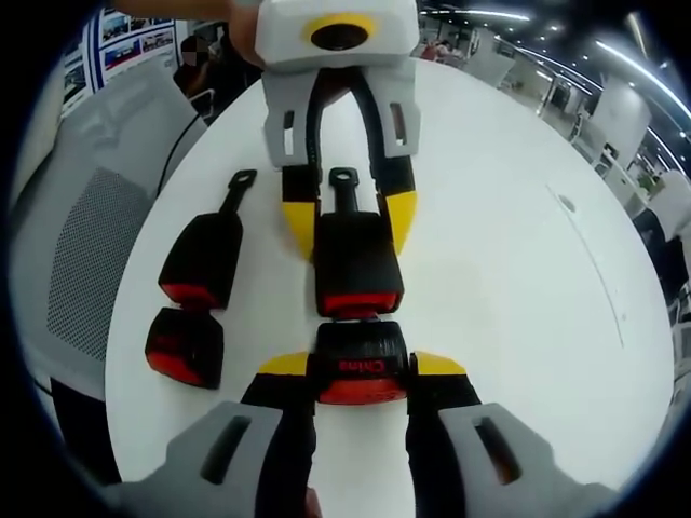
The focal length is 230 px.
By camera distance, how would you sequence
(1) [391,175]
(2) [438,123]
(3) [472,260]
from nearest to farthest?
(1) [391,175] → (3) [472,260] → (2) [438,123]

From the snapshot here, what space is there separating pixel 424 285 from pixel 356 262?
0.210 feet

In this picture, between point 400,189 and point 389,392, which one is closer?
point 389,392

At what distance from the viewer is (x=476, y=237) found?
7.98 inches

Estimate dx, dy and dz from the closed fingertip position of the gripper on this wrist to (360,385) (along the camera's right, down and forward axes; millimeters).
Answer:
(0, 1, -23)

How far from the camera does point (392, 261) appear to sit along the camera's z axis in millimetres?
139

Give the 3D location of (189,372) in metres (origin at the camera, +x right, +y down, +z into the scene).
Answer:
(-0.090, 0.062, 0.092)

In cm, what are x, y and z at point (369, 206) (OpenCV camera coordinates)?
(1.6, -4.9, 20.7)

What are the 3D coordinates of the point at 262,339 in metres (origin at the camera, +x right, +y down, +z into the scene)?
(-0.058, 0.052, 0.135)

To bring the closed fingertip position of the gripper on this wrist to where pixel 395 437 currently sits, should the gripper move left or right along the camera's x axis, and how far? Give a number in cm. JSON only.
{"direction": "right", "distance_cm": 2.2}

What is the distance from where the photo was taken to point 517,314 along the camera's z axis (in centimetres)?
15.9

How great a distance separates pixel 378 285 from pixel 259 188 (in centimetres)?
16.5

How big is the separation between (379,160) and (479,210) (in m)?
0.157

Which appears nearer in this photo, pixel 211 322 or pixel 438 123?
pixel 211 322

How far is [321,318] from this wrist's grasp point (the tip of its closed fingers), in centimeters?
4.0

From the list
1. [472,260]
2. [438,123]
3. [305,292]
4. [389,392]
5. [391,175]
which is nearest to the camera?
[389,392]

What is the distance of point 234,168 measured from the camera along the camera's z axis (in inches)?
9.18

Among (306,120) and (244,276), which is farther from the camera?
(244,276)

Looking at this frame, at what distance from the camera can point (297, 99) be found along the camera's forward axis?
4.08 inches

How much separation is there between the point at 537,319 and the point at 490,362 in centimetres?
7.5

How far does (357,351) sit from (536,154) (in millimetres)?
526

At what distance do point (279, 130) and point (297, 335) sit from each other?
0.127m

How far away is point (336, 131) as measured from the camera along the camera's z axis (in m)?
0.286

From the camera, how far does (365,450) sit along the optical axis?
10.1 centimetres

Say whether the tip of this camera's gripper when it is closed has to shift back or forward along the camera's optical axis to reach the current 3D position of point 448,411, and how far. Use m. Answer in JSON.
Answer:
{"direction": "back", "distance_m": 0.066}

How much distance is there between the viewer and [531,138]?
38.1 cm

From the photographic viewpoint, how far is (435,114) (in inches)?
13.61
